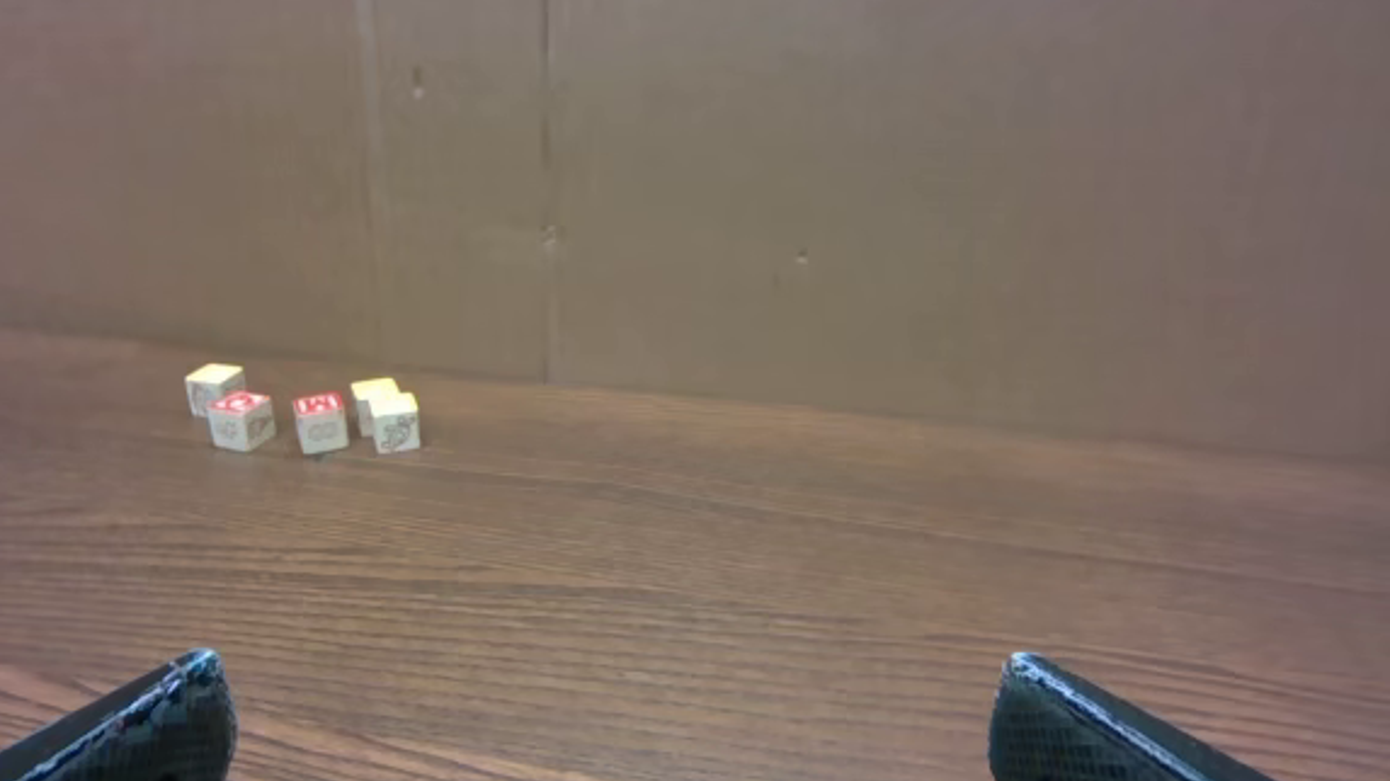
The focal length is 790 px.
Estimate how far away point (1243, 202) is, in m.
0.507
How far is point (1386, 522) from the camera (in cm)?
48.4
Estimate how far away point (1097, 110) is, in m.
0.502
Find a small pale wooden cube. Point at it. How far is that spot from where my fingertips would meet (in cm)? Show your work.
Where the fingertips would meet: at (605, 696), depth: about 9.5 cm
Small pale wooden cube: at (243, 411), depth: about 52.8 cm
Forward = object depth - fingertip depth = 52.8 - 9.5 = 43.3 cm
Right of the fingertips: about -24.4 cm
Down from the fingertips: about -3.2 cm
Straight-line distance = sqrt(forward^2 + right^2 + down^2) = sqrt(43.3^2 + (-24.4)^2 + (-3.2)^2) = 49.8 cm
